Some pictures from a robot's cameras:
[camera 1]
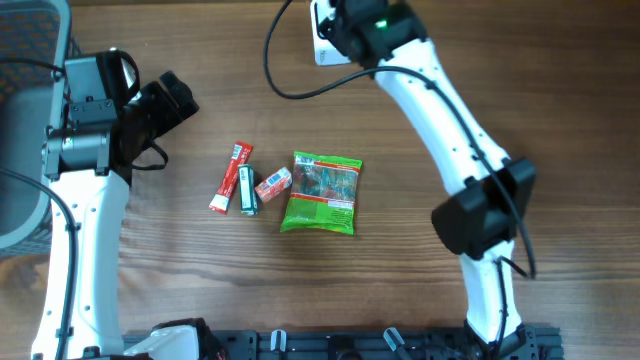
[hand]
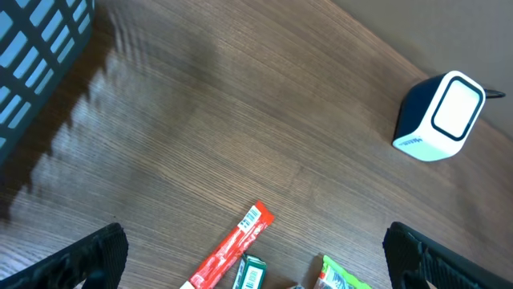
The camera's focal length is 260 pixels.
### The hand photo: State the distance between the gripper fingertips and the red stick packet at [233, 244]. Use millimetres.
My estimate: 240 mm.

